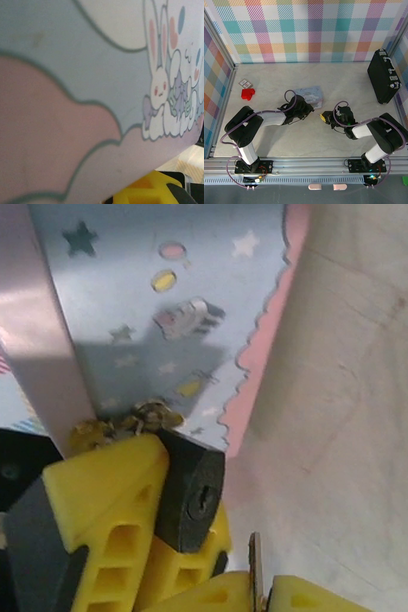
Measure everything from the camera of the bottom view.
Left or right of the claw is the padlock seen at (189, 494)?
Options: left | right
left

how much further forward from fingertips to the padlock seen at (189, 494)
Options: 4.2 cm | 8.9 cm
4.2 cm

